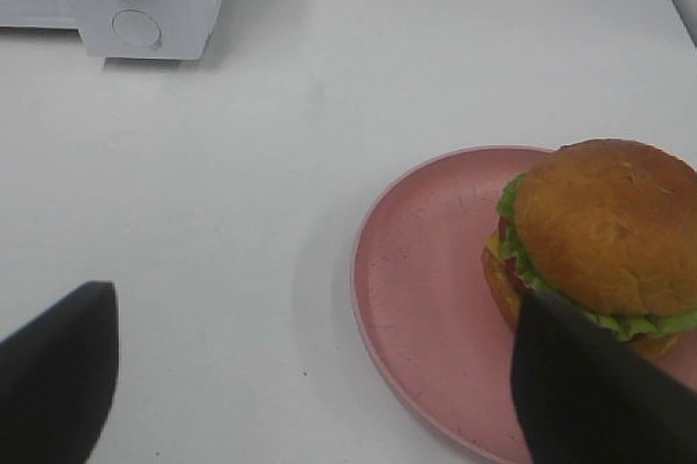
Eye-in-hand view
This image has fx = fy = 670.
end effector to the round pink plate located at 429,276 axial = 242 mm.
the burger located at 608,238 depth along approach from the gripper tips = 164 mm.
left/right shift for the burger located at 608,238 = 131 mm to the right.
